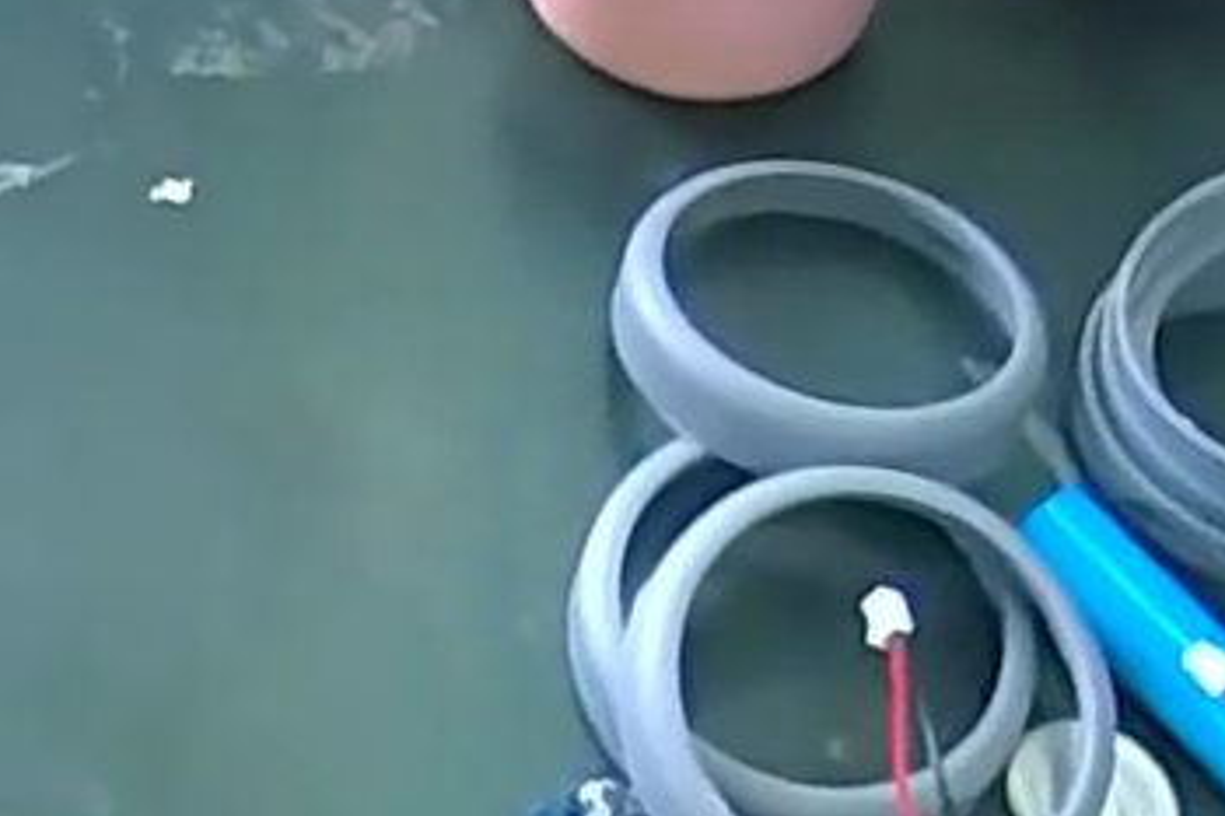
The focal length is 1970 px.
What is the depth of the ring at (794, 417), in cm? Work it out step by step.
Endpoints: (609, 322), (1044, 322)
Real span: about 5.9 cm
Span in pixels = 1044 - 609 = 435 px
Distance = focal length * real span / span in pixels = 1970 * 5.9 / 435 = 26.7 cm
